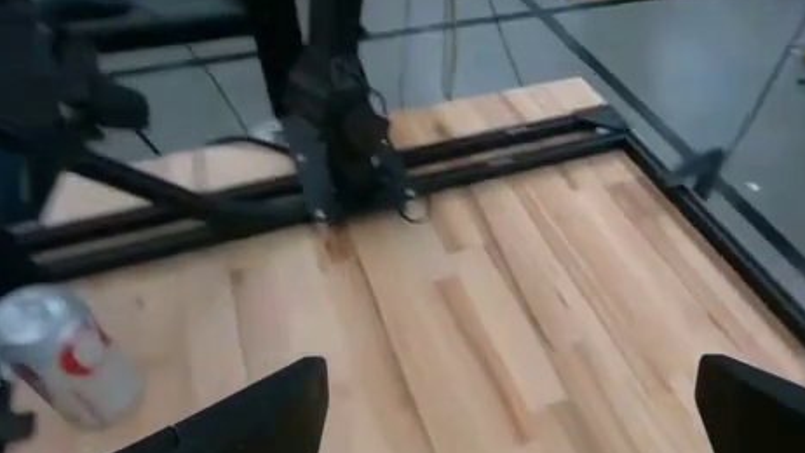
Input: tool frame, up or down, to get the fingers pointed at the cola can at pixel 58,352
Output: Down
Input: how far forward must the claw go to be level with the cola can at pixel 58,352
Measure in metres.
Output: About 0.27 metres
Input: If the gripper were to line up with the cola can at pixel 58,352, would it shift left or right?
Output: Left
